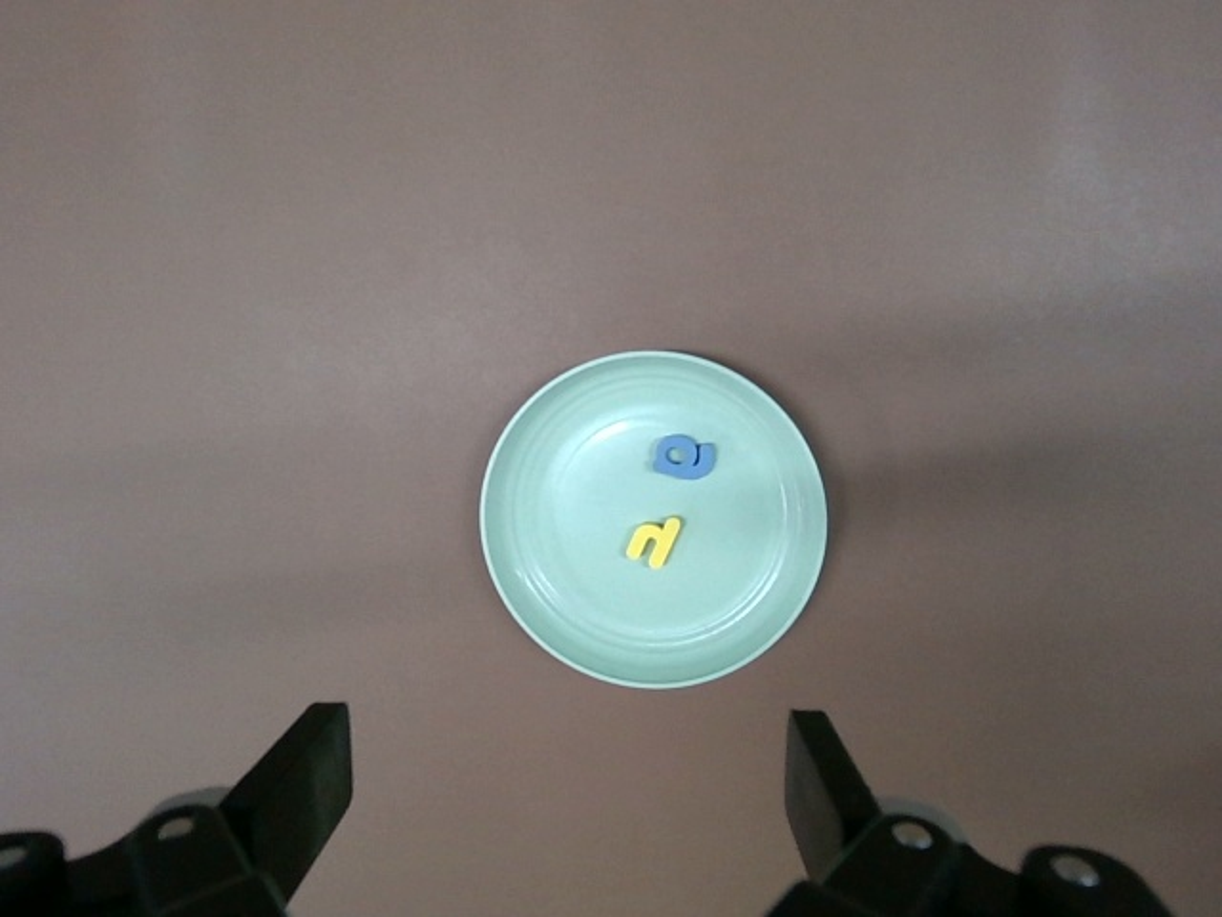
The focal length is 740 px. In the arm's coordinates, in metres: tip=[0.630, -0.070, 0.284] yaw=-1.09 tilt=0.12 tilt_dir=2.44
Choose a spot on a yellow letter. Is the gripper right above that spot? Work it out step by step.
Yellow letter: pixel (646, 533)
Spot straight below the gripper: (653, 506)
Gap right in the image ~ -0.005 m
Gap up in the image ~ -0.016 m
Image right, in the arm's axes = (cos(yaw), sin(yaw)) = (cos(-1.09), sin(-1.09)) = (0.462, -0.887)
Image up, in the arm's axes = (-sin(yaw), cos(yaw)) = (0.887, 0.462)
Move = gap right * image right + gap up * image up = -0.005 * (0.462, -0.887) + (-0.016) * (0.887, 0.462) = (-0.017, -0.003) m
Target = tip + move = (0.630, -0.070) + (-0.017, -0.003) = (0.613, -0.073) m
Distance to move = sqrt((-0.017)**2 + (-0.003)**2) = 0.017 m
Lined up (within 0.02 m)? 0.017 < 0.02, so yes
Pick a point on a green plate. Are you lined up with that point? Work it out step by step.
Green plate: pixel (575, 486)
Spot straight below the gripper: (653, 506)
Gap right in the image ~ -0.047 m
Gap up in the image ~ 0.013 m
Image right, in the arm's axes = (cos(yaw), sin(yaw)) = (cos(-1.09), sin(-1.09)) = (0.462, -0.887)
Image up, in the arm's axes = (-sin(yaw), cos(yaw)) = (0.887, 0.462)
Move = gap right * image right + gap up * image up = -0.047 * (0.462, -0.887) + 0.013 * (0.887, 0.462) = (-0.010, 0.048) m
Target = tip + move = (0.630, -0.070) + (-0.010, 0.048) = (0.620, -0.022) m
Distance to move = sqrt((-0.010)**2 + 0.048**2) = 0.049 m
Lined up (within 0.02 m)? 0.049 >= 0.02, so no
